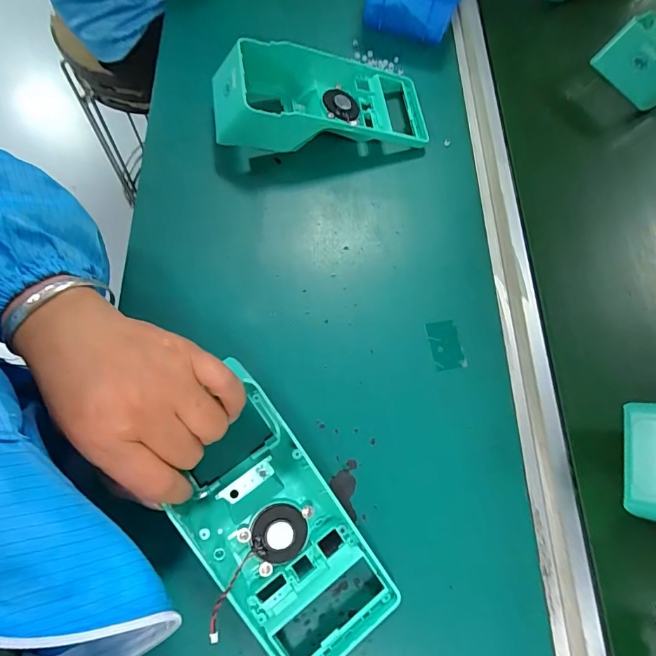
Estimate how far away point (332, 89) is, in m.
0.34
